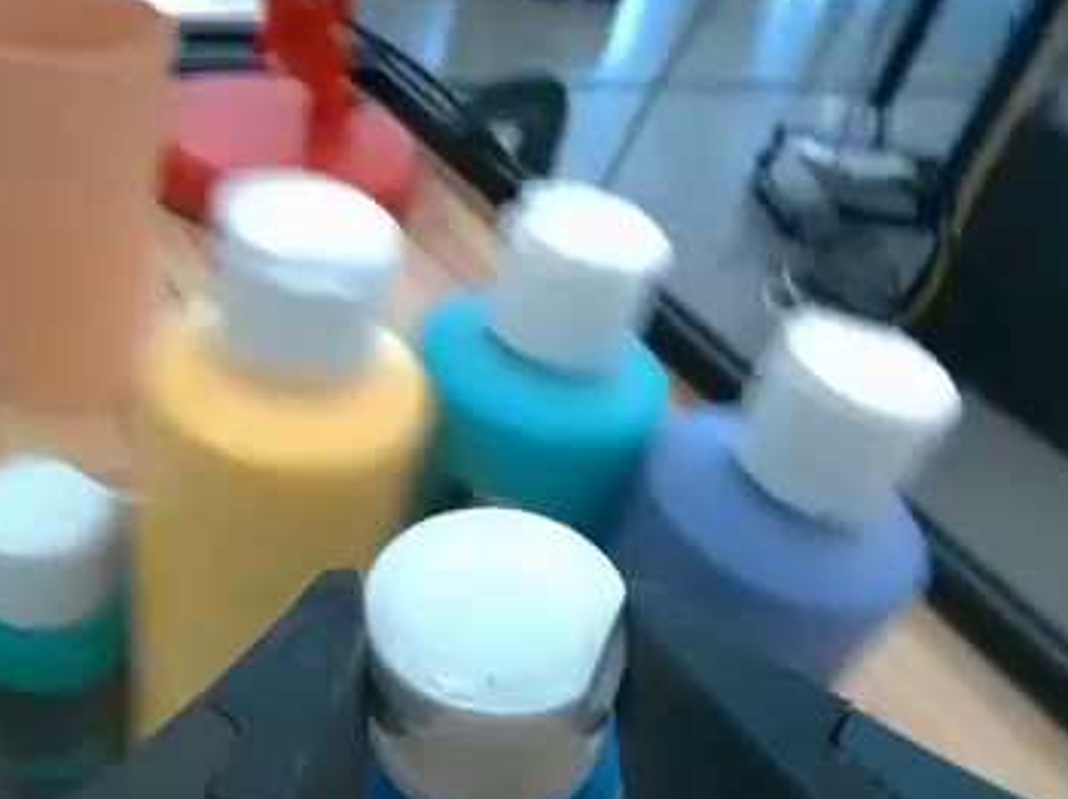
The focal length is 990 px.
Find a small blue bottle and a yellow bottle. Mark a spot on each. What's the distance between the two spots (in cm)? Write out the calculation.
Small blue bottle: at (550, 376), depth ≈ 17.4 cm
Yellow bottle: at (285, 391), depth ≈ 15.5 cm
Gap across the image ≈ 4.4 cm
Depth gap = 17.4 − 15.5 = 1.9 cm
Total distance = √(gap across the image² + depth gap²) = √(4.4² + 1.9²) = 4.8 cm
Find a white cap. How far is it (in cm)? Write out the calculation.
Position in the image: (590, 251)
Opposite edges: (507, 244), (643, 312)
Span in the image = √((643 − 507)² + (312 − 244)²) = 152 px
Real span ≈ 2.6 cm
Distance from the camera = focal length × real span / span in the image = 990 × 2.6 / 152 = 16.9 cm
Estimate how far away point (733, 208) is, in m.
2.747
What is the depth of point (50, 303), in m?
0.328
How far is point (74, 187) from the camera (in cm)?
30.0
